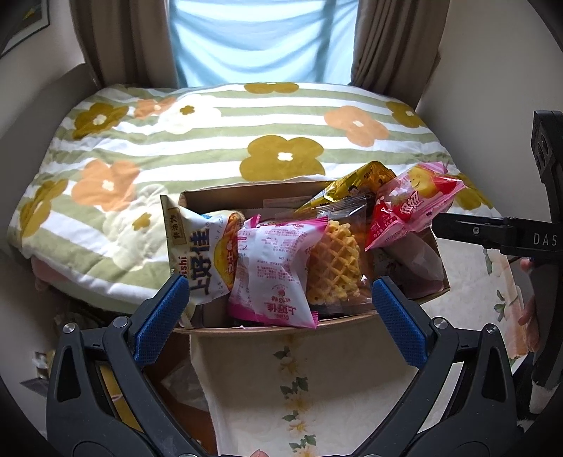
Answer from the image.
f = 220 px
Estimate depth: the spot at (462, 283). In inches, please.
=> 11.7 inches
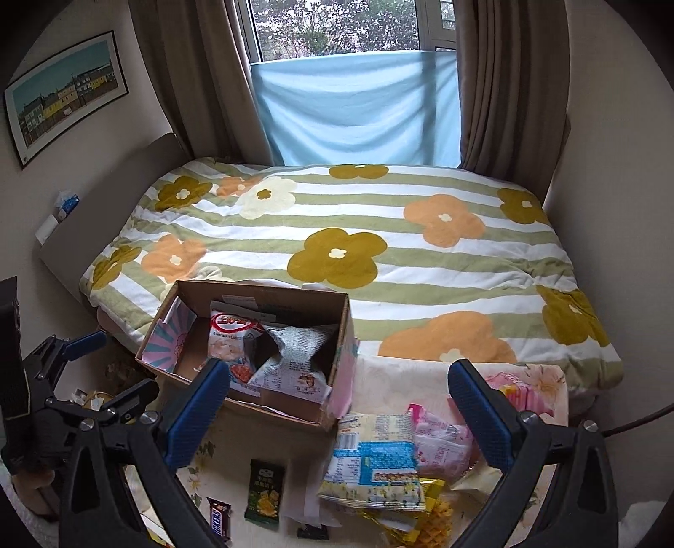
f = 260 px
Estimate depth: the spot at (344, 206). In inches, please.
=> 36.9 inches
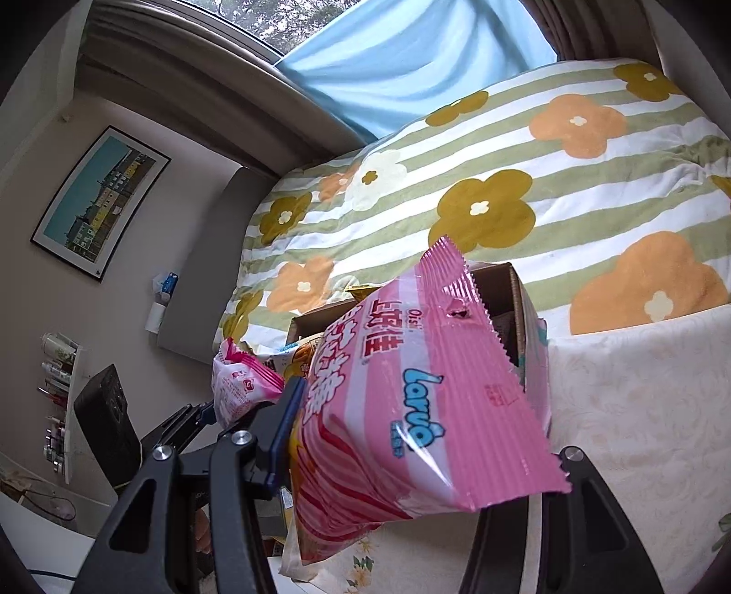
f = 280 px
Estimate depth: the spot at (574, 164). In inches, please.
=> 17.3 inches
